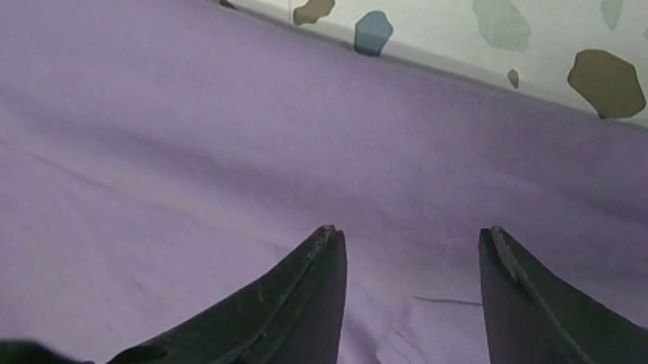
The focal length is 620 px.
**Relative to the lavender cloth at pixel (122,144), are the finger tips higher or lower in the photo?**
In the photo, the finger tips appear lower than the lavender cloth at pixel (122,144).

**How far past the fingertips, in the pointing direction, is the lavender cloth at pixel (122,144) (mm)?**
About 95 mm, forward only.

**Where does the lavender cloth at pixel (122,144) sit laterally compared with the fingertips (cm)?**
12.6 cm left, approximately.

